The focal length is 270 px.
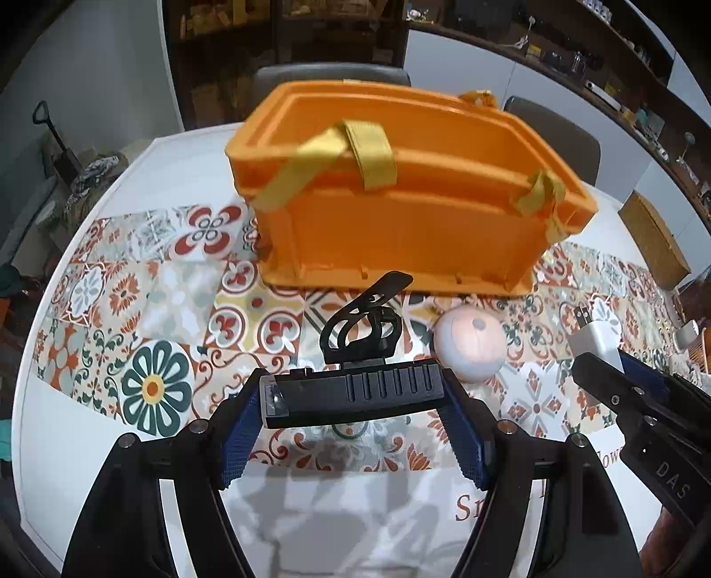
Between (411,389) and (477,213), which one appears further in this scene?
(477,213)

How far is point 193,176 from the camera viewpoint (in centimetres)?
36.1

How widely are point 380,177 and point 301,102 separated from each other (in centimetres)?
19.5

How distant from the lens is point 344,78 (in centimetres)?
45.9

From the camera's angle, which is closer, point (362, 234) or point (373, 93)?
point (362, 234)

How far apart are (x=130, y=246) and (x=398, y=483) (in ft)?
1.374

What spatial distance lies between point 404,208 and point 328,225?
2.26 inches

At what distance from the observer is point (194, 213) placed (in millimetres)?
314

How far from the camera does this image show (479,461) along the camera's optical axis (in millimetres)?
65

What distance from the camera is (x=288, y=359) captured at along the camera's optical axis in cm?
22.5

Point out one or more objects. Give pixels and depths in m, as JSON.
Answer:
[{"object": "orange bin", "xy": [400, 213], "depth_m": 0.181}, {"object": "round pinkish-white toy", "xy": [468, 344], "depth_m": 0.207}]

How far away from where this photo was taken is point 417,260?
23.9 cm

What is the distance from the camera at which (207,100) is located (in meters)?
0.777

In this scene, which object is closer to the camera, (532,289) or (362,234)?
(362,234)

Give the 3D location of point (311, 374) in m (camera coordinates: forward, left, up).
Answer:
(0.100, 0.015, -0.027)

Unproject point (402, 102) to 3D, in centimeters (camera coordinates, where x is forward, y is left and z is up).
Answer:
(24.2, -5.6, 22.3)

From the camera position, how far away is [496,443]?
0.068 meters

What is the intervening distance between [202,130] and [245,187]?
520 millimetres
